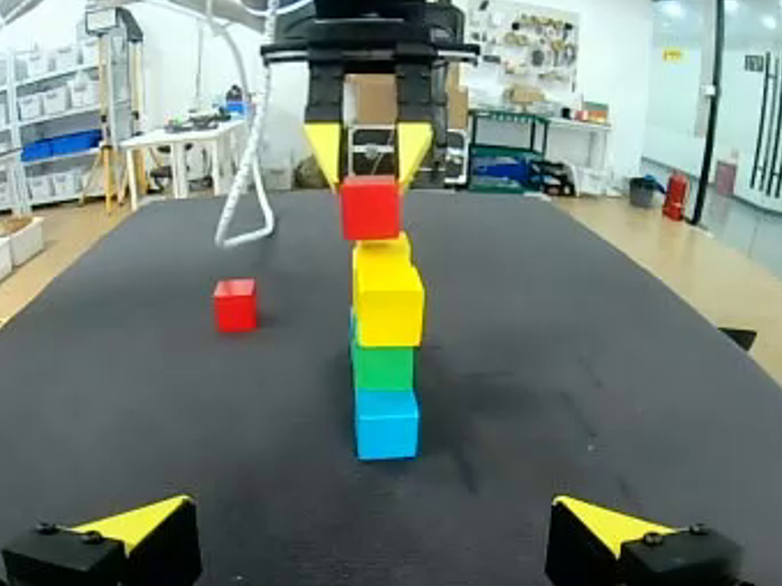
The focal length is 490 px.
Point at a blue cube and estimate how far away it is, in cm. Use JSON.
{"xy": [388, 418], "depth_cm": 23.7}
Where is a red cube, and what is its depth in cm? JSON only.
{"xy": [367, 199], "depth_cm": 24.9}
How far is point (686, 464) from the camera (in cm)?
24.1
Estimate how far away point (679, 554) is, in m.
0.06
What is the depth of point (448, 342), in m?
0.36
